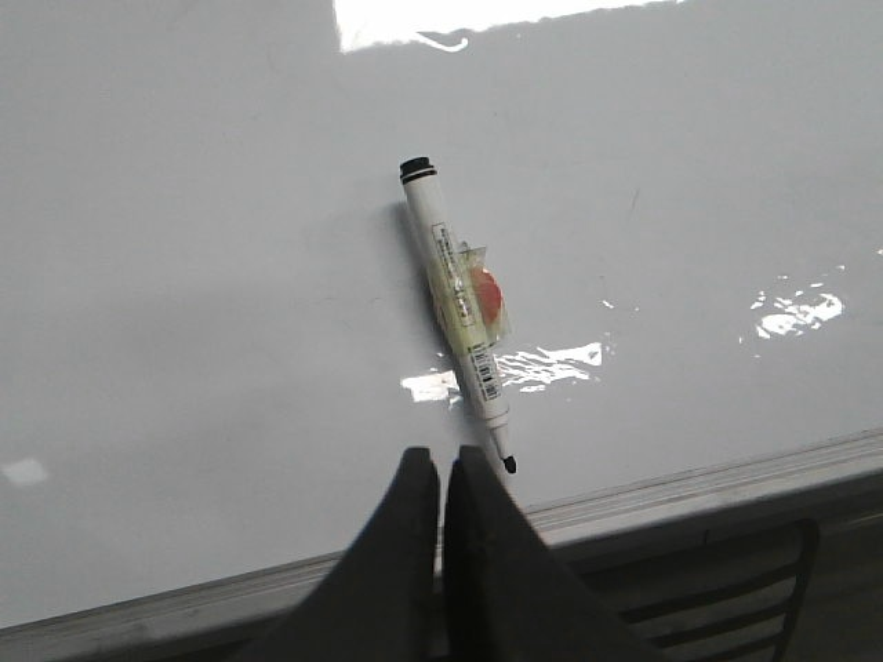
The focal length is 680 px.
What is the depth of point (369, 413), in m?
0.298
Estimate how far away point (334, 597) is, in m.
0.071
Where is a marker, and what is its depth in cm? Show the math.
Pixel: (458, 311)
Edge pixels: (413, 158), (502, 461)
Apparent size = √((502 − 413)² + (461 − 158)²) = 316 px
Physical size ≈ 13.3 cm
Distance from the camera = focal length × physical size / apparent size = 680 × 13.3 / 316 = 28.6 cm
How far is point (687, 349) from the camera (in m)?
0.317
